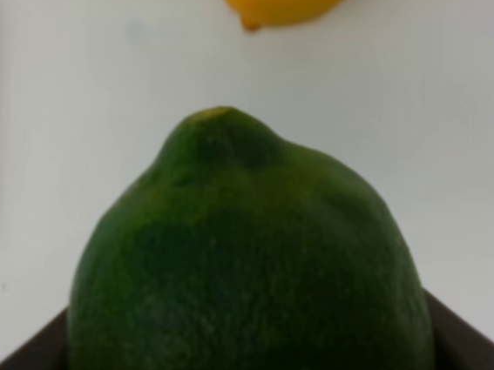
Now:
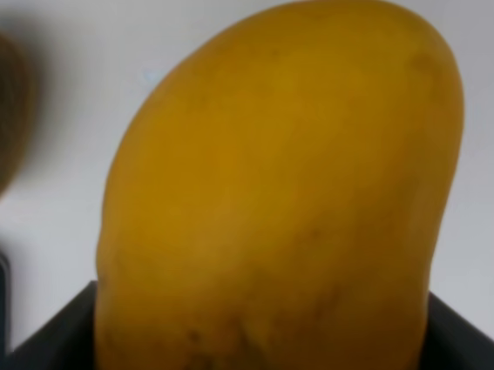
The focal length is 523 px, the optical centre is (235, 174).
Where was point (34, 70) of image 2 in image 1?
out of view
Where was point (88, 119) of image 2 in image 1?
out of view
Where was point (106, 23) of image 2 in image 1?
out of view
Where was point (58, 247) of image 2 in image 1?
[30, 14]
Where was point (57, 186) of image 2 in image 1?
out of view
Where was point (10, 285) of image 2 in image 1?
out of view
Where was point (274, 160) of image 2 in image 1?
out of view
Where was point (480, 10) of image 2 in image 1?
out of view
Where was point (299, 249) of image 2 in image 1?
out of view
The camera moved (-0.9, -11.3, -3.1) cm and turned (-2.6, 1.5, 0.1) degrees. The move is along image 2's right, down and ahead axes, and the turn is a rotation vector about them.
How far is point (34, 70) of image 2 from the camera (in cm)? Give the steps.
Same point in image 1: out of view, so can't triangulate
Depth ≈ 22.6 cm
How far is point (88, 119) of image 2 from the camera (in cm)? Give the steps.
Same point in image 1: out of view, so can't triangulate
Depth ≈ 23.2 cm
